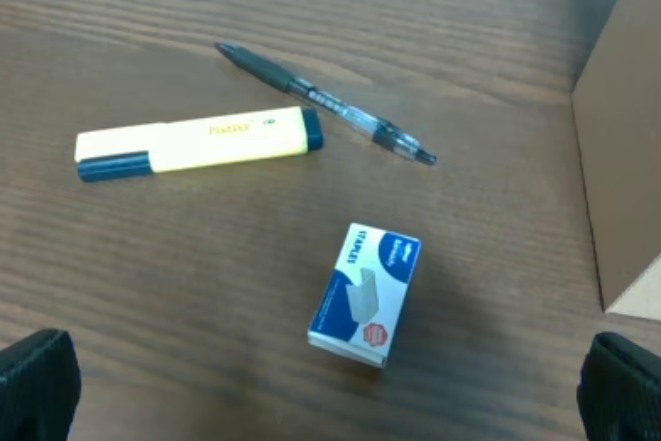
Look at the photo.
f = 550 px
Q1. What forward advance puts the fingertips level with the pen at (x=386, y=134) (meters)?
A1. Approx. 0.187 m.

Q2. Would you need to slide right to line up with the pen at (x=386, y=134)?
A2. Yep.

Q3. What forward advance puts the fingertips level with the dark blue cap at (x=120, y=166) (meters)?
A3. Approx. 0.160 m.

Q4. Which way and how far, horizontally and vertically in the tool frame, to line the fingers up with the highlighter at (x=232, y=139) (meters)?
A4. 0.044 m left / 0.032 m down.

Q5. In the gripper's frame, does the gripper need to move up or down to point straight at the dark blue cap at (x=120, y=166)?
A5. Down.

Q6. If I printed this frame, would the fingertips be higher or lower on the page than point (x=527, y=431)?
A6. Higher.

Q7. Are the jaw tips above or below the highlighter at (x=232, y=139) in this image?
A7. Below.

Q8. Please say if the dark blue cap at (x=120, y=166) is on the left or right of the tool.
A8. Left.

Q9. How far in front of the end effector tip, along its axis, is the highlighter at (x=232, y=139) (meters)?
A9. Approx. 0.173 m.

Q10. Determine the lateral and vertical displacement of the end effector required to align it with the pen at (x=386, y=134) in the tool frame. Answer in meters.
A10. 0.031 m right / 0.035 m down.

